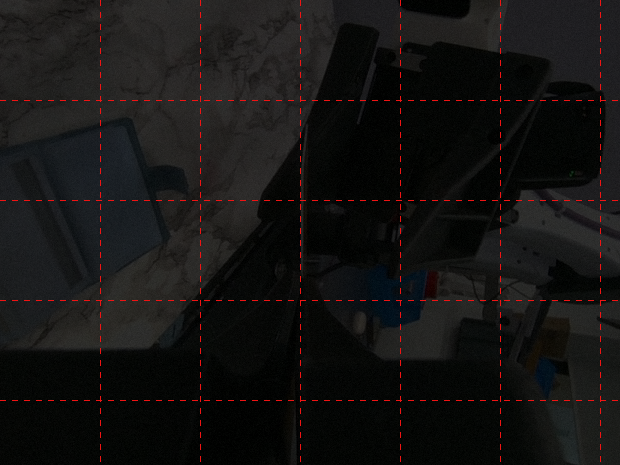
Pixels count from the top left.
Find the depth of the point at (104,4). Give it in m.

0.281

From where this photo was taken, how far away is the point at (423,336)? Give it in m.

2.908

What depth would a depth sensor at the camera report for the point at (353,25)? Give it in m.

0.214

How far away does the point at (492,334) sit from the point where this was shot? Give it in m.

2.774

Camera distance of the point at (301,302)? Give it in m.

0.112

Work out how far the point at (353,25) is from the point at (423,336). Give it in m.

2.947

